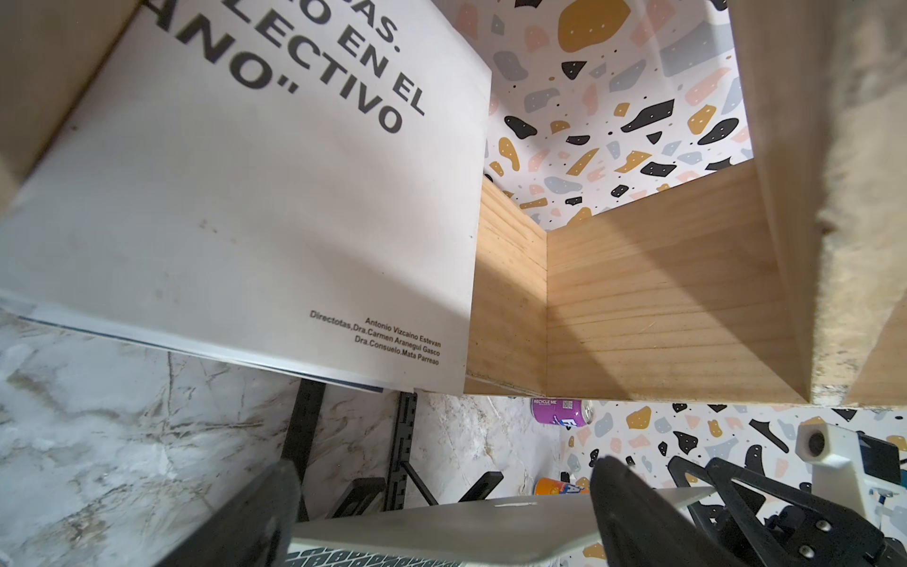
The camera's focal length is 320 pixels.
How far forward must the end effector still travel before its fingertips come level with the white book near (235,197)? 46 mm
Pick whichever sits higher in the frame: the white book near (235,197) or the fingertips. The white book near (235,197)
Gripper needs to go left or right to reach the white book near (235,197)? Left
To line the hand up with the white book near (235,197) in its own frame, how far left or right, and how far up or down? 71 mm left, then 67 mm up
